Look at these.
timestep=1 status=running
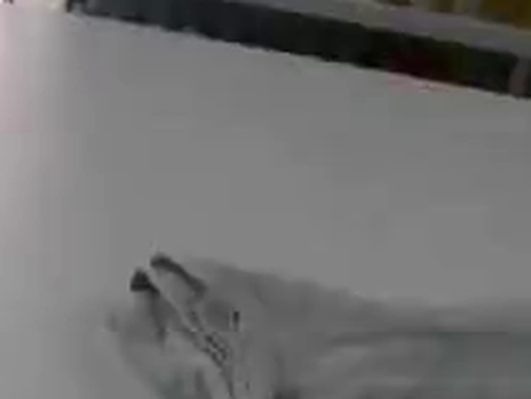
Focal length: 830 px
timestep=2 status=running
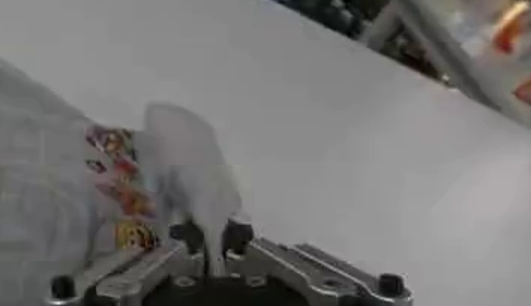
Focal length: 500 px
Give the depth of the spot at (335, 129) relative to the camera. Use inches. roughly 18 inches
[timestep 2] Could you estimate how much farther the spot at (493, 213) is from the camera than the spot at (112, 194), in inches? roughly 12 inches
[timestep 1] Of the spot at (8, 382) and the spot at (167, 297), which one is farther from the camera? the spot at (167, 297)
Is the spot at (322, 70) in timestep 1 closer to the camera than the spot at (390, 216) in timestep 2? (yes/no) no
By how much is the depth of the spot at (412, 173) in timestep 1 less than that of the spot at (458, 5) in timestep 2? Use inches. 29 inches
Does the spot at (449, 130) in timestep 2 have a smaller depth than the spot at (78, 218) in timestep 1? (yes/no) no
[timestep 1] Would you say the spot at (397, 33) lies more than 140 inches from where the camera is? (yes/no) no
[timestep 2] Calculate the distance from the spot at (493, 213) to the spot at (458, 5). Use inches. roughly 32 inches
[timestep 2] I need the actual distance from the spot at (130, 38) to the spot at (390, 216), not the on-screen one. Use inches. roughly 10 inches
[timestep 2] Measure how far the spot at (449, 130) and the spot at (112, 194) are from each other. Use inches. roughly 20 inches
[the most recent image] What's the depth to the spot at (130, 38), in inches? roughly 14 inches
